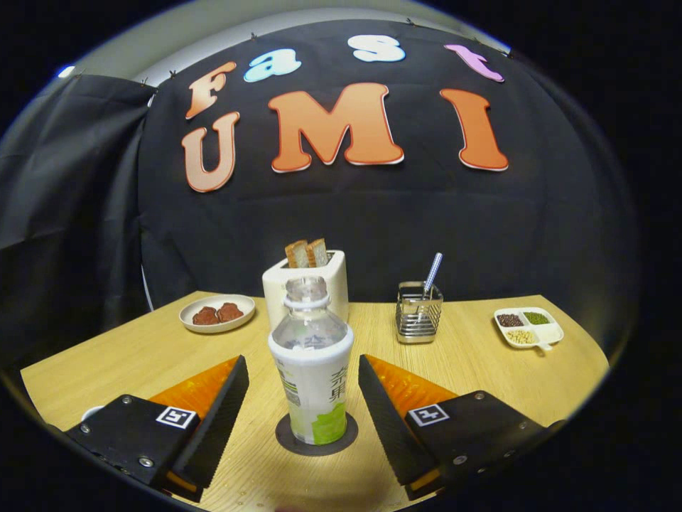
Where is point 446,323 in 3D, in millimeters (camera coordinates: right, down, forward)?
(215, 149, 414)

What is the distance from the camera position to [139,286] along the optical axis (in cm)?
80.2

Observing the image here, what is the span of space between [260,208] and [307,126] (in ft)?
1.006

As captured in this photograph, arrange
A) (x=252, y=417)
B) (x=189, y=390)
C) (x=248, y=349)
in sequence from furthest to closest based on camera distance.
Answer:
(x=248, y=349), (x=252, y=417), (x=189, y=390)

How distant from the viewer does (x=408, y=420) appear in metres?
0.068

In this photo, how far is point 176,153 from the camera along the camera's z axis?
0.685 m

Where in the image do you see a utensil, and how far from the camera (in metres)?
(434, 270), 0.445 metres

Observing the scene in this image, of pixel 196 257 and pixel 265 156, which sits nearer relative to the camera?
pixel 265 156

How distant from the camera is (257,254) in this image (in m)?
0.673

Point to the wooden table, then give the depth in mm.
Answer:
[482,369], 269 mm

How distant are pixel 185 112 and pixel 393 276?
1112 millimetres

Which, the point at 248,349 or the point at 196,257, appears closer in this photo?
the point at 248,349

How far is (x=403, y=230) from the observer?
21.88 inches

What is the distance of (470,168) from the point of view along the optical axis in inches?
18.93

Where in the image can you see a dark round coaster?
[317,449]

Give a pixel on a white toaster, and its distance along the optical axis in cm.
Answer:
(276, 289), 35.6 cm

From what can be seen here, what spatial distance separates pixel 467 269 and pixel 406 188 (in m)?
0.280

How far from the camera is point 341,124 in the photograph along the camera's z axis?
0.520 metres

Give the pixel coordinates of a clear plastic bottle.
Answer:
(312, 369)

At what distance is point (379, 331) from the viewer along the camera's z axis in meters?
0.411

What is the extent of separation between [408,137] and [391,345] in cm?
53.2

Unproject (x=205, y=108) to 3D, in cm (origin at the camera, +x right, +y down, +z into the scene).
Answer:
(-49.3, -68.7, 62.0)
